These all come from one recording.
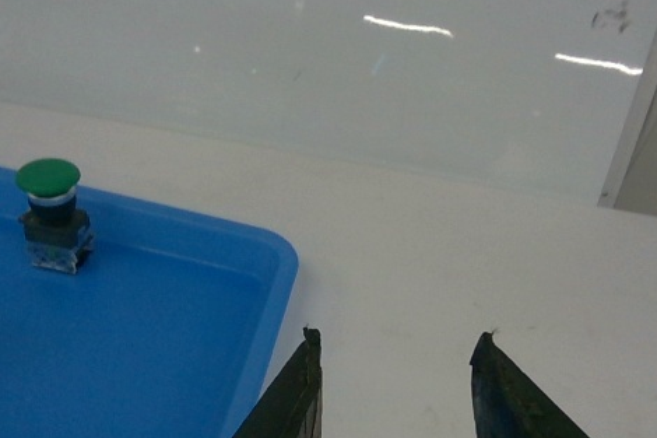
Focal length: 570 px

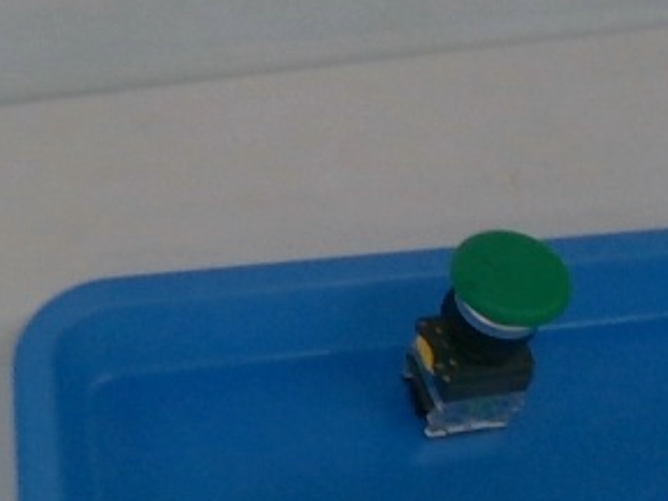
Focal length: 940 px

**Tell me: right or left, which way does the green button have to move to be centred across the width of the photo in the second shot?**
Left

